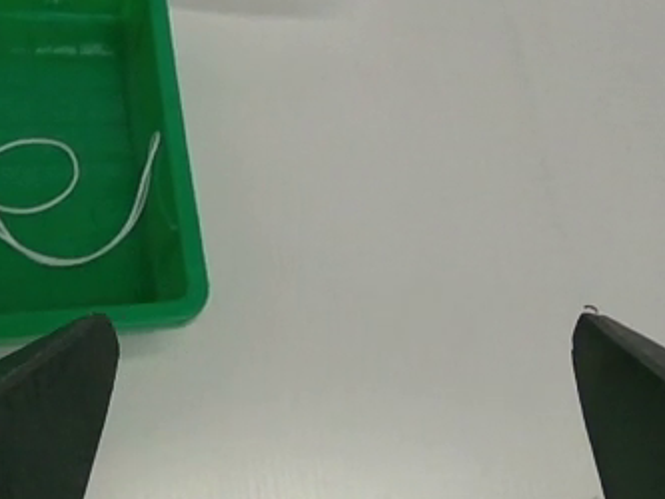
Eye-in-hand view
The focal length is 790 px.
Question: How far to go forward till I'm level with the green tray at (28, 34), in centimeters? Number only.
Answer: 32.5

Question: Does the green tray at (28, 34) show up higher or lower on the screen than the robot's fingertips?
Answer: Higher.

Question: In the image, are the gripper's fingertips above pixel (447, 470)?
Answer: Yes.

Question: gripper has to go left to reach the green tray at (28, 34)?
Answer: Yes.

